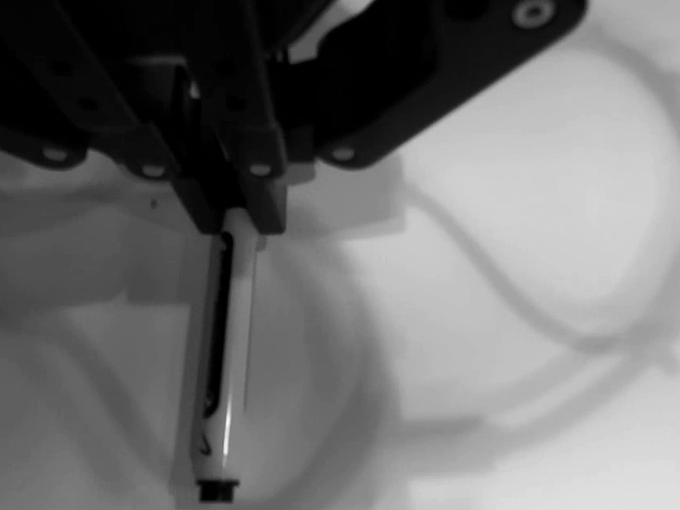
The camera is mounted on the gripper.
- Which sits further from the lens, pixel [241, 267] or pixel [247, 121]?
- Pixel [241, 267] is more distant.
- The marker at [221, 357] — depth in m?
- 0.155 meters or so.
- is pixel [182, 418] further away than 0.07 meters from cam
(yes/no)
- yes
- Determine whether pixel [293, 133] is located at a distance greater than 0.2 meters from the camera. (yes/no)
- no
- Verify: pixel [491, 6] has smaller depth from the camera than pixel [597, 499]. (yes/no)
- yes
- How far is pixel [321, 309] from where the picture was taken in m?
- 0.170 meters from the camera.
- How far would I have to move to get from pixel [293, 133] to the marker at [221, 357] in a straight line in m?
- They're about 0.065 meters apart.
